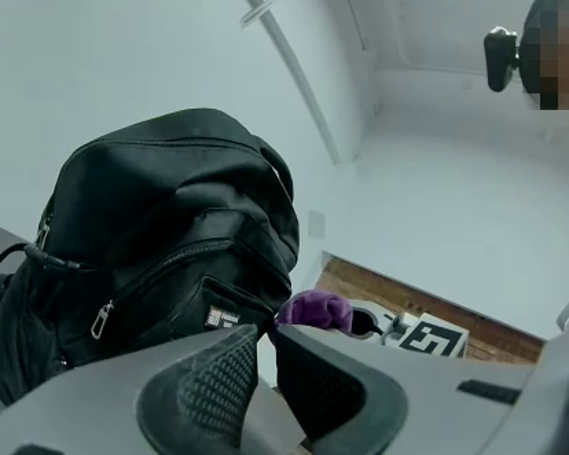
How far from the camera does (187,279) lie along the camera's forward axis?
15.5cm

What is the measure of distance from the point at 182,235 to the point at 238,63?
992 mm

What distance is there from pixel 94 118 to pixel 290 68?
103.1 cm

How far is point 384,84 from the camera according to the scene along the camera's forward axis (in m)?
1.755

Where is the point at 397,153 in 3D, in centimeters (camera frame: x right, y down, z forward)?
(102.2, -65.7, 170.6)

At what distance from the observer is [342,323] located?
25.2cm

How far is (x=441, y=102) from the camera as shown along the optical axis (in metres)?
1.560

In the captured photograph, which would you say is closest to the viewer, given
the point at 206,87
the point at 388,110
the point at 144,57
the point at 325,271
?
the point at 144,57

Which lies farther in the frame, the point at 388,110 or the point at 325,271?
the point at 388,110

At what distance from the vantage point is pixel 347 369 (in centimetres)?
6.6

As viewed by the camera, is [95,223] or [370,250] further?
[370,250]

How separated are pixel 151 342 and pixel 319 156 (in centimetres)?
155.8

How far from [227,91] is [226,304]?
0.906m

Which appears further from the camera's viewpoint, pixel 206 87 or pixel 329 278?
pixel 329 278

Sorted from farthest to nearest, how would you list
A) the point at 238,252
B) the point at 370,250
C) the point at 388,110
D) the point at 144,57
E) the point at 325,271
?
the point at 388,110, the point at 325,271, the point at 370,250, the point at 144,57, the point at 238,252

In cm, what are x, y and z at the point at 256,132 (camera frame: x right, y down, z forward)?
(-13.8, -48.6, 99.9)

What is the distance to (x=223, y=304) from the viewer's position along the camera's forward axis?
0.787ft

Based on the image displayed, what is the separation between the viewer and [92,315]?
0.140 meters

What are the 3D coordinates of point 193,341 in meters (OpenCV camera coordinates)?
(-0.040, 0.052, 0.081)

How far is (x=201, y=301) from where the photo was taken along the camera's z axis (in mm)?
197

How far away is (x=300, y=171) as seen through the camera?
4.515ft

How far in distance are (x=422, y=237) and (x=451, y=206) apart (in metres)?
0.332

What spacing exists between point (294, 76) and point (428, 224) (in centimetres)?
134.1
